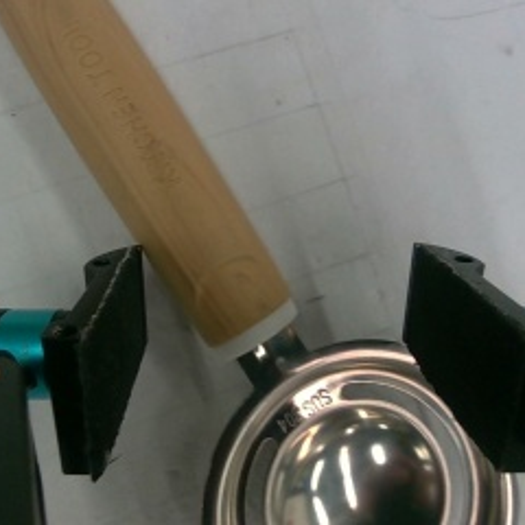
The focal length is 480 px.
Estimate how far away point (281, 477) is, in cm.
10.5
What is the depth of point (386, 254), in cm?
11.7
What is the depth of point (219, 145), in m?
0.11
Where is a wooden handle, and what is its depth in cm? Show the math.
Pixel: (110, 99)
Endpoints: (103, 186), (191, 130)
Size in the image = sqrt((191 - 103)^2 + (186 - 130)^2) = 104 px
Actual size: about 2.2 cm
Depth = focal length * actual size / size in the image = 480 * 2.2 / 104 = 10.2 cm
